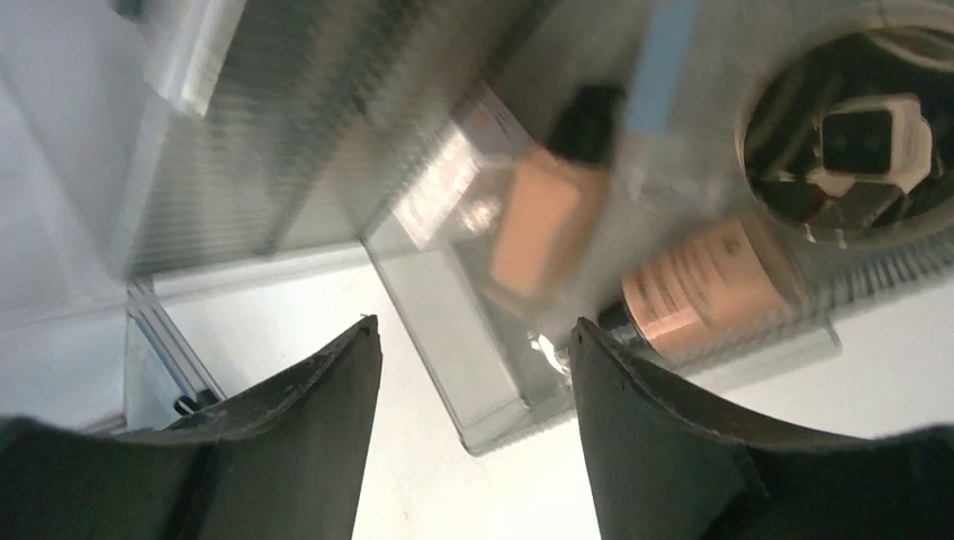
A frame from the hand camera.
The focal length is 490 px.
Operator: Could you work out the 3D offset from the gripper's fingertips to the tan bottle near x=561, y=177? Three numbers please, in centimeters, along the camera axes: x right, y up, z forward.
Robot: (3.2, 5.2, 3.5)
